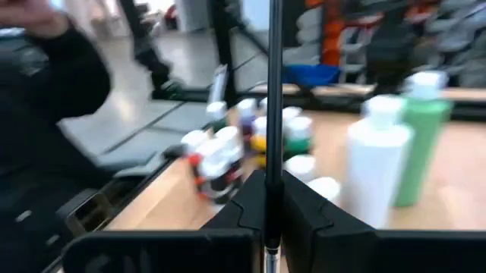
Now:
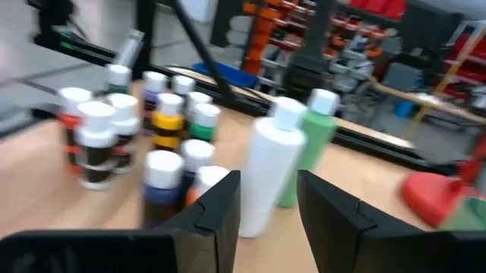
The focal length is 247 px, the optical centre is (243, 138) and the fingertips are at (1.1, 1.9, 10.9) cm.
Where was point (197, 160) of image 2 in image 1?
[302, 176]
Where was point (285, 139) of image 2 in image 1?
[386, 140]
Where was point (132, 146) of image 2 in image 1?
[240, 169]
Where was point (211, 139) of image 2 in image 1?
[309, 148]
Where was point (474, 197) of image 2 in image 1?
out of view
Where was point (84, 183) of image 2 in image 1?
[212, 208]
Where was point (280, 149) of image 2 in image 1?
[384, 151]
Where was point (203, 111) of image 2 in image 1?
[295, 126]
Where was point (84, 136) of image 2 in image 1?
[206, 169]
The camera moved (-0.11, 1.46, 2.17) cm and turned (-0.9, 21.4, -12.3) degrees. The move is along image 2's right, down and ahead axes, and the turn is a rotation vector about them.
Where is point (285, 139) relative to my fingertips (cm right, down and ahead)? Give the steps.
In image 1: (386, 140)
Lens distortion: small
Without the rotation = (386, 140) rotated by (0.9, -21.4, 12.3) degrees = (278, 154)
Disparity in y = 154 - 139 = 15 px
Pixels from centre = 154 - 138 = 16 px
Depth = (focal length × move down - pixels from centre × move ahead) / disparity = (247 × 1.46 - 16 × 2.17) / 15 = (360.62 - 34.72) / 15 = 325.9 / 15 = 21.7 cm
Right of the camera = (x - centre x) × depth / focal length = (285 - 243) × 21.7 / 247 = 3.7 cm
Down from the camera = (y - centre y) × depth / focal length = (139 - 138) × 21.7 / 247 = 0.1 cm
Offset = (right, down, depth) - fingertips = (3.7, 0.1, 21.7) - (1.1, 1.9, 10.9) = (2.6, -1.8, 10.8) cm
Would the fingertips close on that exact spot? no
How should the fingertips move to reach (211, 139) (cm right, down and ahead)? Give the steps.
In image 1: (309, 148)
Lens distortion: small
Without the rotation = (309, 148) rotated by (0.9, -21.4, 12.3) degrees = (213, 148)
Disparity in y = 148 - 139 = 9 px, too small to triangulate
Depth ≈ 32.8 cm
Right of the camera = (x - centre x) × depth / focal length = (211 - 243) × 32.8 / 247 = -4.2 cm
Down from the camera = (y - centre y) × depth / focal length = (139 - 138) × 32.8 / 247 = 0.1 cm
Offset = (right, down, depth) - fingertips = (-4.2, 0.1, 32.8) - (1.1, 1.9, 10.9) = (-5.3, -1.8, 21.9) cm
Would the fingertips close on that exact spot? no
